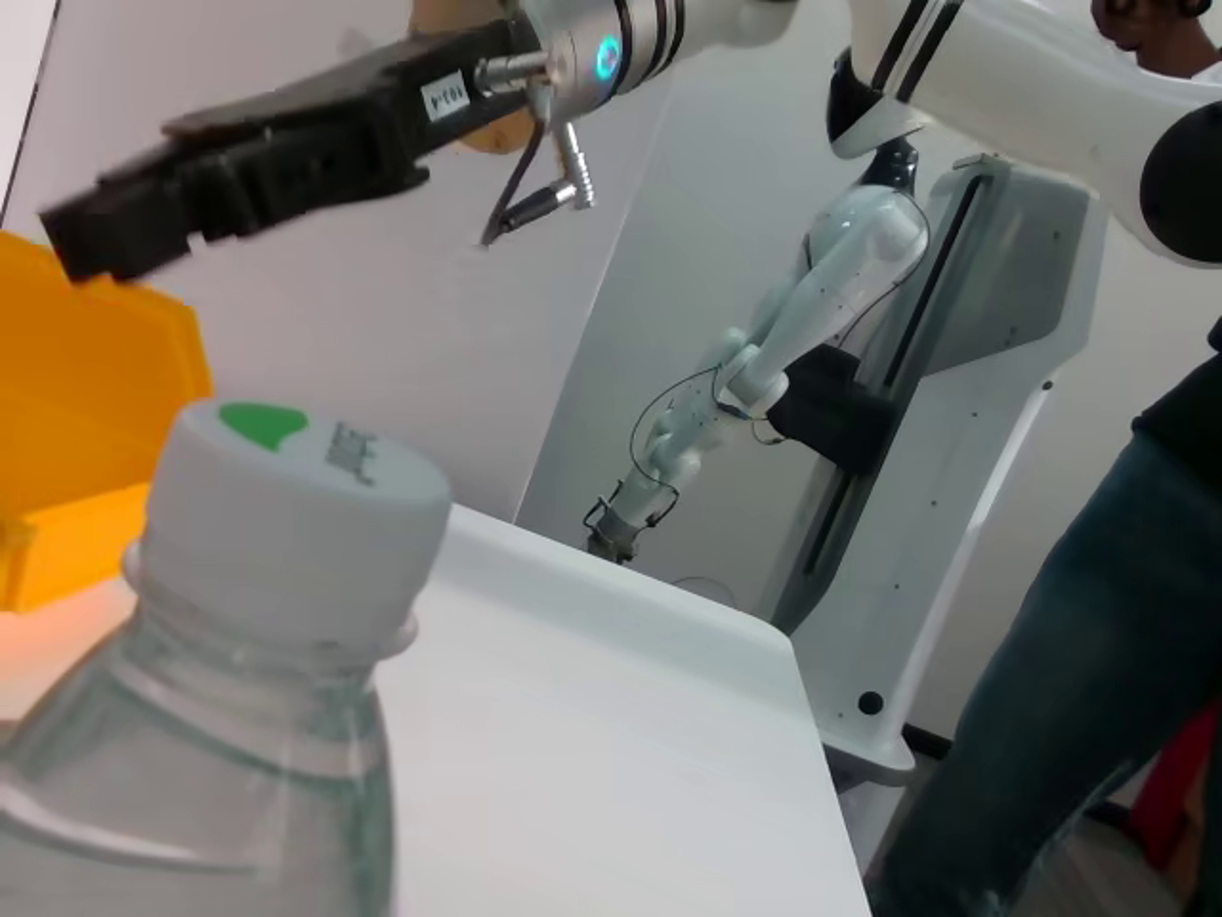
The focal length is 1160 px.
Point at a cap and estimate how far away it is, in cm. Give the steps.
Pixel: (296, 501)
Opposite edges: (156, 474), (424, 579)
Size in pixels = √((424 − 156)² + (579 − 474)²) = 288 px
Actual size ≈ 3.1 cm
Distance = focal length × actual size ÷ size in pixels = 1160 × 3.1 ÷ 288 = 12.5 cm
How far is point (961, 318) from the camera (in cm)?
196.1
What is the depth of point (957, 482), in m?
2.005
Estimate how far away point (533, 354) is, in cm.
83.2
